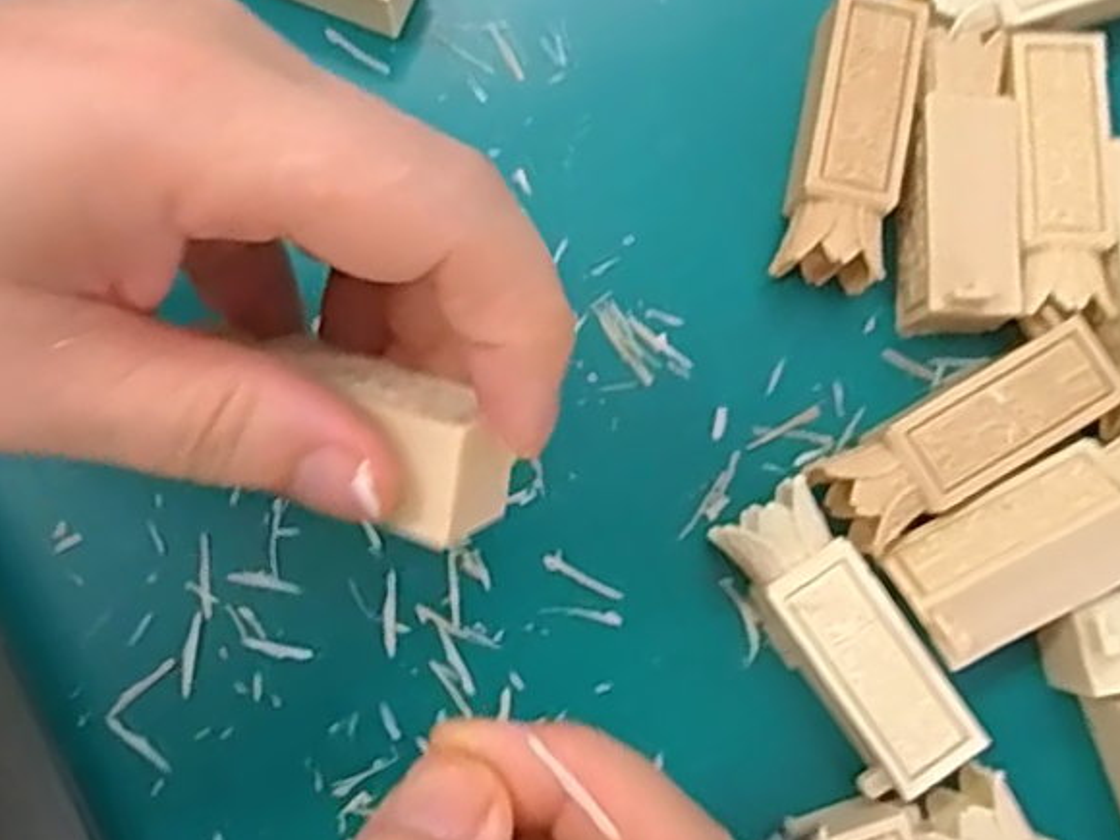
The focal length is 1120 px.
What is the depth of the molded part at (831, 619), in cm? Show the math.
Endpoints: (749, 507), (939, 784)
True size ≈ 6.8 cm
Size in the image = sqrt((939 - 749)^2 + (784 - 507)^2) = 336 px
Depth = focal length * true size / size in the image = 1120 * 6.8 / 336 = 22.7 cm
